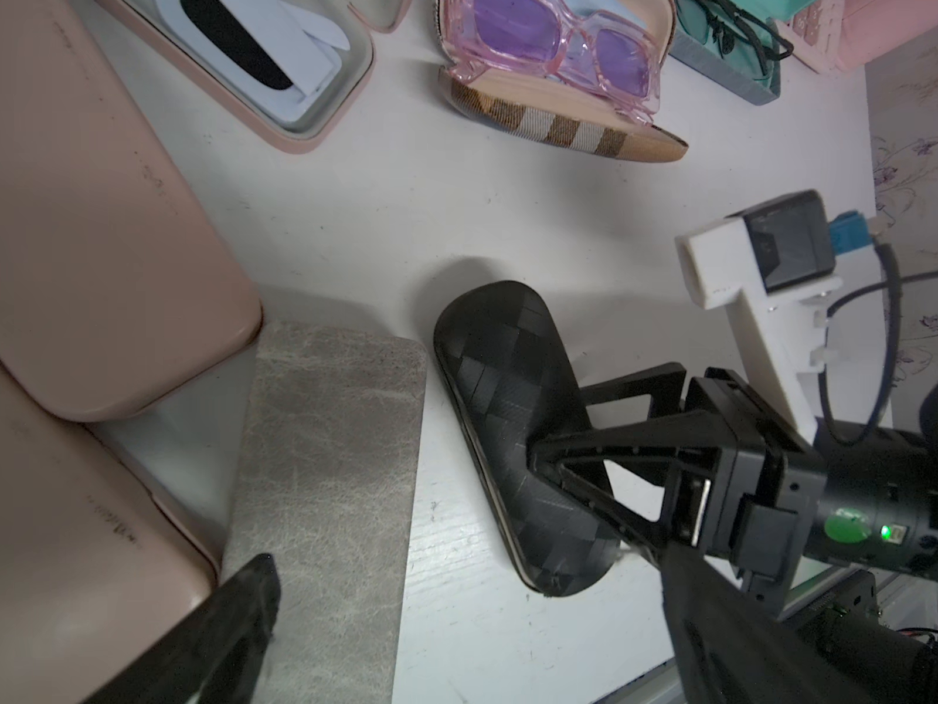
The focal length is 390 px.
Must the end effector translate rightward to align with the case at (x=524, y=439)? Reply YES or NO. Answer: YES.
What is the distance between the camera and the case at (x=524, y=439) (millimeters)? Answer: 195 millimeters.
